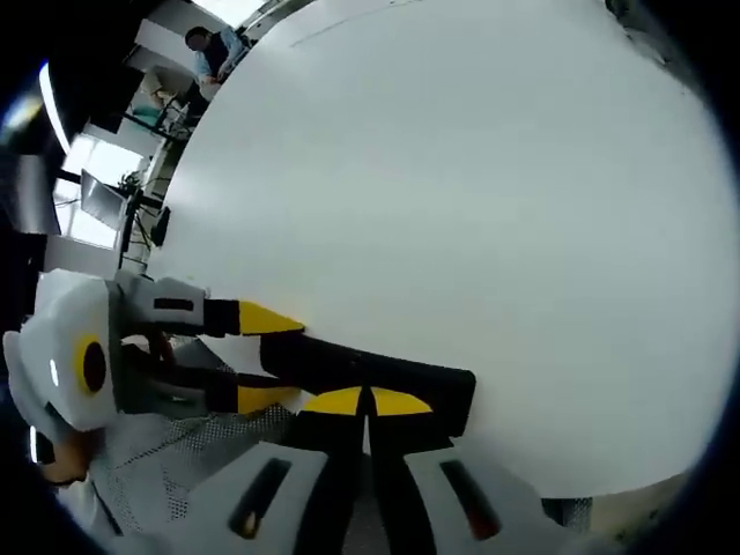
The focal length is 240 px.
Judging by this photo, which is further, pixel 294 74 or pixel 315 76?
pixel 294 74

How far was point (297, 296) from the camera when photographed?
0.178 metres

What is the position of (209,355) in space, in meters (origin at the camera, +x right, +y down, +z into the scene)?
(-0.181, 0.088, 0.227)

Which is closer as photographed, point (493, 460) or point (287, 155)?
point (493, 460)

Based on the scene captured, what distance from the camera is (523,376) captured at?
10.1cm

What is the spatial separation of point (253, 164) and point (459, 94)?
23.7 centimetres

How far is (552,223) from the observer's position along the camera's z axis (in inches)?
4.09

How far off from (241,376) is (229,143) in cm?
36.8

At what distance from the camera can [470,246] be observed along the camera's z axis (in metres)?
0.126

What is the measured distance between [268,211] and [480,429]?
24.1 cm

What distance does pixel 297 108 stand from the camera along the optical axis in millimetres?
233

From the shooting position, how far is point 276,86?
0.933ft

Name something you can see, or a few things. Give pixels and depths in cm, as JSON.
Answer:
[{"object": "remote control", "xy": [370, 376], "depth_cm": 12.4}]

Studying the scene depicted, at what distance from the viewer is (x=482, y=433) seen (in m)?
0.104

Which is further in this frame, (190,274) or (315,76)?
(190,274)

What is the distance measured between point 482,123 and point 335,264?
5.67 inches

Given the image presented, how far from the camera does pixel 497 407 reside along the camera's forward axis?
104 millimetres

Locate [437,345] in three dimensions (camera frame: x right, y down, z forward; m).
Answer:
(0.038, 0.036, 0.126)
